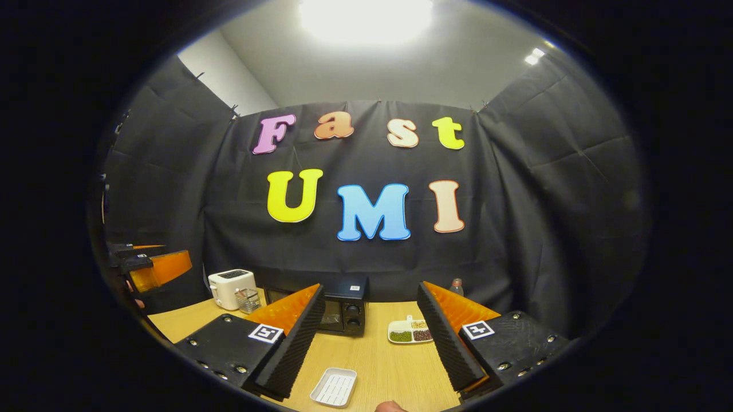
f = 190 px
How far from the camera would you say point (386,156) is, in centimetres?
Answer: 97.3
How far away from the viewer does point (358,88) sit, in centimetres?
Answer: 184.4
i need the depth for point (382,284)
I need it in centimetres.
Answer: 80.6
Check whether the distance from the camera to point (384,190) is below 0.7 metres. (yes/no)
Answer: No
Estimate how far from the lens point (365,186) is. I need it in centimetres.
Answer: 92.5
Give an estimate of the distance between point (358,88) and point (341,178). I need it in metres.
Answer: 1.802
